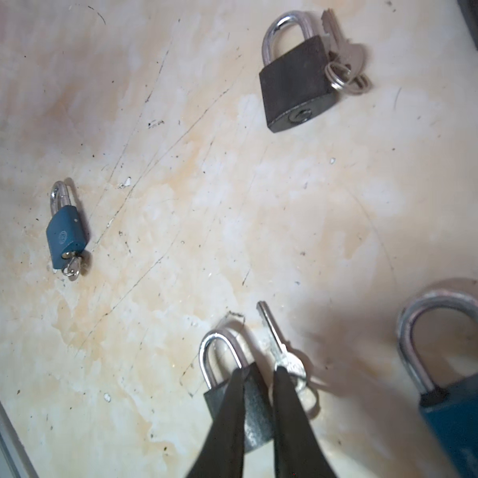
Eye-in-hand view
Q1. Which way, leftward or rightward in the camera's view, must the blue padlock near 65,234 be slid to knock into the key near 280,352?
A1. rightward

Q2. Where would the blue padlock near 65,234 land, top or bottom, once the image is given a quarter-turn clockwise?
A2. top

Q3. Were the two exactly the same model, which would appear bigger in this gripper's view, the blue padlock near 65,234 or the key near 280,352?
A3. the key

